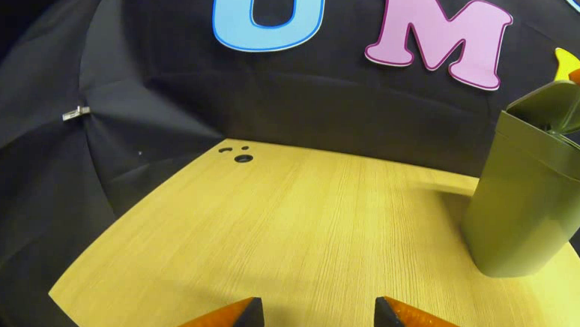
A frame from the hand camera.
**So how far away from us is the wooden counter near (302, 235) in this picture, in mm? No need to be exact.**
405

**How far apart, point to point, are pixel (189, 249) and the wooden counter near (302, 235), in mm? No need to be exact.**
202

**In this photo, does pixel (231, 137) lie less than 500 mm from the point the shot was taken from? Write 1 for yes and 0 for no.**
0

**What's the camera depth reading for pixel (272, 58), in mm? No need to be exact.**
574

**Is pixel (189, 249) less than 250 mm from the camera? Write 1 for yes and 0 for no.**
0

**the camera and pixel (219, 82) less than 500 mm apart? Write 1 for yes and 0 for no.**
0

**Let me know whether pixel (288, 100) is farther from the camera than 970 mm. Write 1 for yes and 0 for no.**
0

